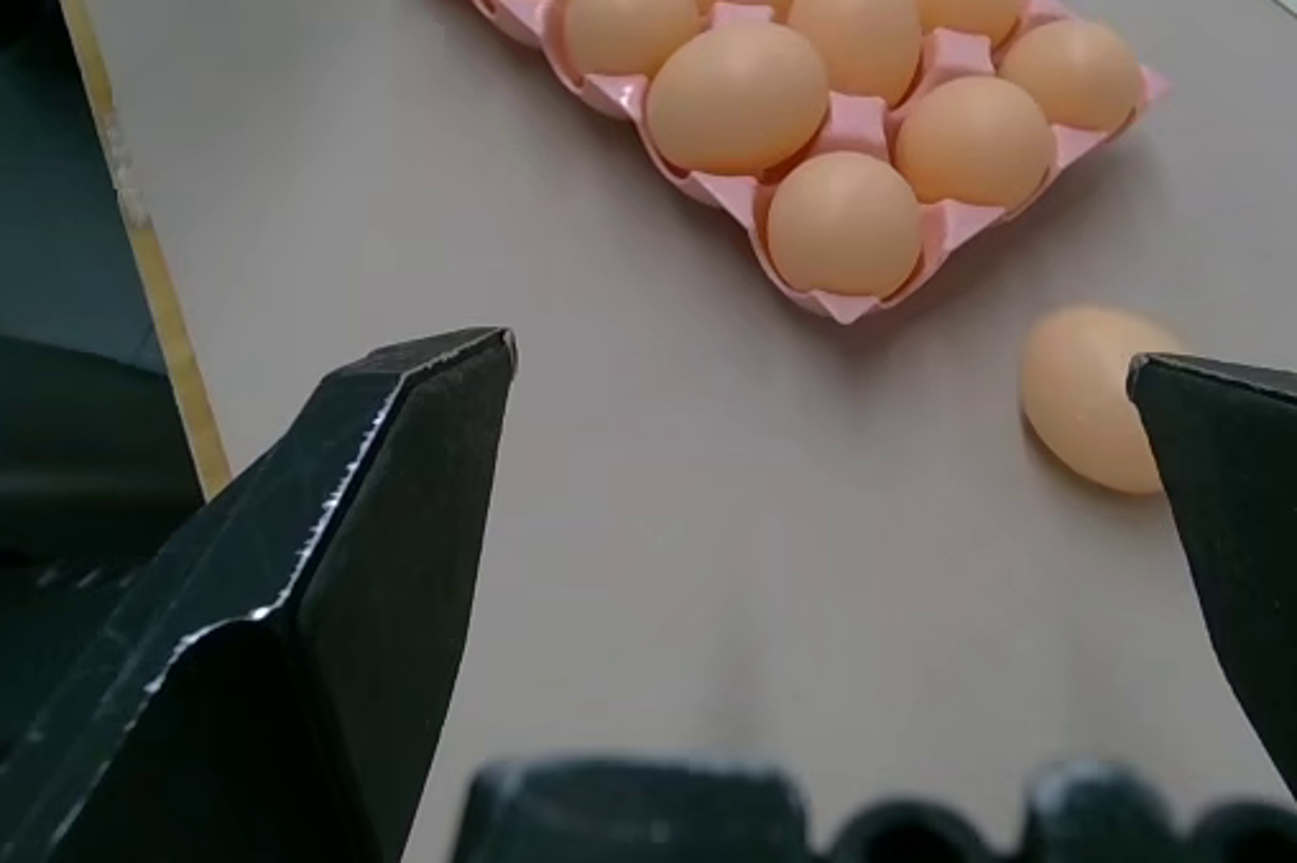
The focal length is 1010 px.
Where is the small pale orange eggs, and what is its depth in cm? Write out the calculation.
Position in the image: (739, 95)
Endpoints: (673, 165), (801, 37)
Size in pixels = √((801 - 673)² + (165 - 37)²) = 181 px
True size ≈ 4.7 cm
Depth = focal length × true size / size in pixels = 1010 × 4.7 / 181 = 26.2 cm
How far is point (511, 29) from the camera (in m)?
0.31
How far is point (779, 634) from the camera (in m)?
0.21
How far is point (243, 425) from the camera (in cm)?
24.2
